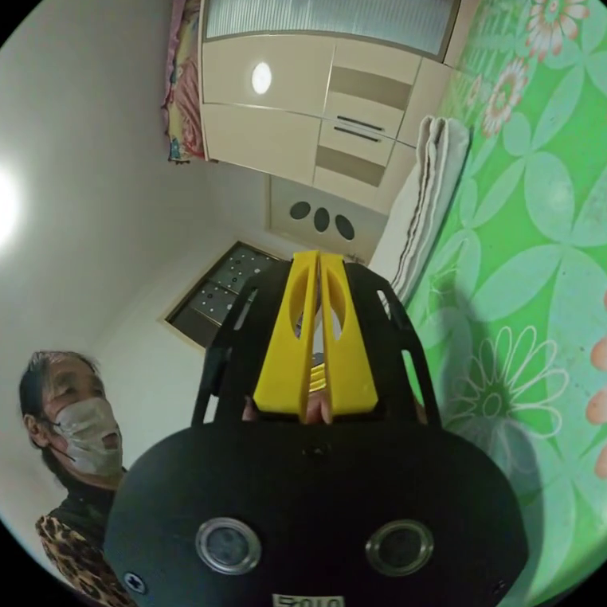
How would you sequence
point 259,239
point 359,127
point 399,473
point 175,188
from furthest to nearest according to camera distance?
point 259,239 > point 175,188 > point 359,127 > point 399,473

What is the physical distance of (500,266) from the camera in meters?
0.136

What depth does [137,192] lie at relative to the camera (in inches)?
75.53

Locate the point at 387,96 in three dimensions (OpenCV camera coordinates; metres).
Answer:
(0.482, -1.218, 0.902)

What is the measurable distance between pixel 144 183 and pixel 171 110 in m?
0.882

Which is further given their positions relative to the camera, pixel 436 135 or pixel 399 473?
pixel 436 135

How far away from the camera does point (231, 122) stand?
140.9 cm

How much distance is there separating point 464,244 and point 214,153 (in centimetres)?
227.2

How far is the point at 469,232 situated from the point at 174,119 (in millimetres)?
2607

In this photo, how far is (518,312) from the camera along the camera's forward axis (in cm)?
10.3

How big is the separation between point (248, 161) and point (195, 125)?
68.1 cm

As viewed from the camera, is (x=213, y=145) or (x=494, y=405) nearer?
(x=494, y=405)

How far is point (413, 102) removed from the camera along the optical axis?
2.821ft

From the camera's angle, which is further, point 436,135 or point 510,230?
point 436,135

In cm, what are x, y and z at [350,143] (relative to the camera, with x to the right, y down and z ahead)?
(30.5, -108.3, 125.5)

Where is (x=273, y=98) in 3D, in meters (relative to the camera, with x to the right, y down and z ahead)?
(-0.243, -1.433, 1.156)

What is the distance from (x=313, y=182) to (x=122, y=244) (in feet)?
7.440

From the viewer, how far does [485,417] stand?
0.101 metres

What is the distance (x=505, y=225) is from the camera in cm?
13.7

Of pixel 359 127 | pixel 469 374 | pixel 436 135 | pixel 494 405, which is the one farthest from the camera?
pixel 359 127

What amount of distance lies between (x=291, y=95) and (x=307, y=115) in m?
0.196

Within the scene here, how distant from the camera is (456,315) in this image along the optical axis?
0.620ft

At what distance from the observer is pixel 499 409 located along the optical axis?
0.093m
